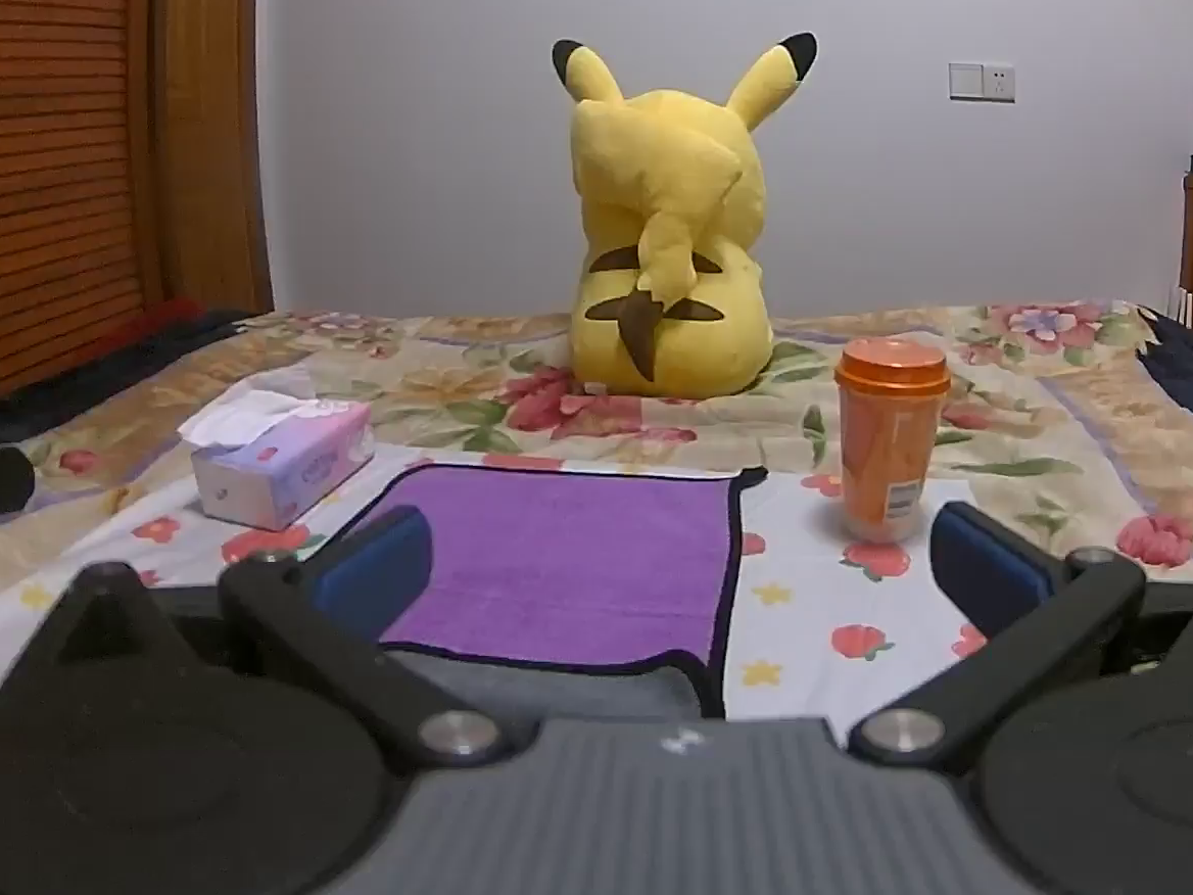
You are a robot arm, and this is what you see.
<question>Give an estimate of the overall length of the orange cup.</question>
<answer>14.3 centimeters</answer>
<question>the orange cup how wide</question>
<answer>6.4 centimeters</answer>
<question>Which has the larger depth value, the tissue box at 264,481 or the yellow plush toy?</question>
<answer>The yellow plush toy</answer>
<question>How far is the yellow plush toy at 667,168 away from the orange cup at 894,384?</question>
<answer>40.4 centimeters</answer>
